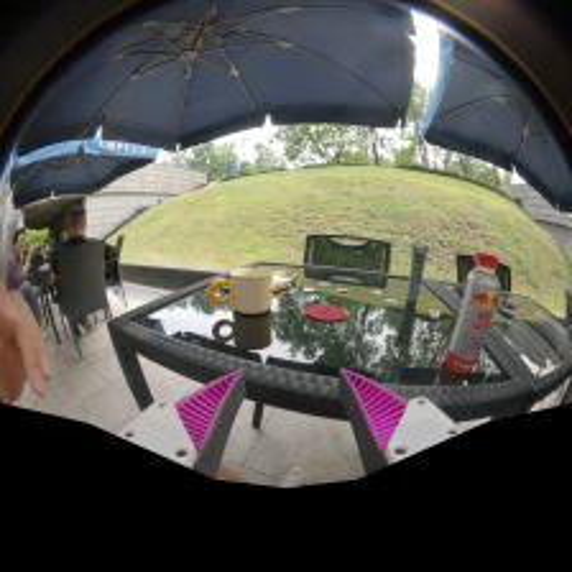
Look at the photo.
Input: What's the length of the vector from the white cup at (254, 289) to the spot at (328, 312)? Answer in a sentence.
Output: The spot at (328, 312) lies at a distance from the white cup at (254, 289) of about 17 cm.
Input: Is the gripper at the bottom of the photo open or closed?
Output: The gripper is open, with a gap between its two jaws.
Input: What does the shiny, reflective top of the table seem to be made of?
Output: The tabletop seems to be made of dark glass.
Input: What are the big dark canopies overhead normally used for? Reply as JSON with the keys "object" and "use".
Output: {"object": "patio umbrella", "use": "giving shade and shelter from sun or rain"}
Input: Camera-to-spot at pixel (384, 307) range? Answer in a sentence.
Output: Measured from the camera, the spot at pixel (384, 307) is 52 cm away.
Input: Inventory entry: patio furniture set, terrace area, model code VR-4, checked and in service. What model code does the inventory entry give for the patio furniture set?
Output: The model code given is VR-4.
Input: From this vantage point, how far off is the spot at (328, 312)? Answer in a sentence.
Output: The z-distance from the camera to the spot at (328, 312) is 48 cm.
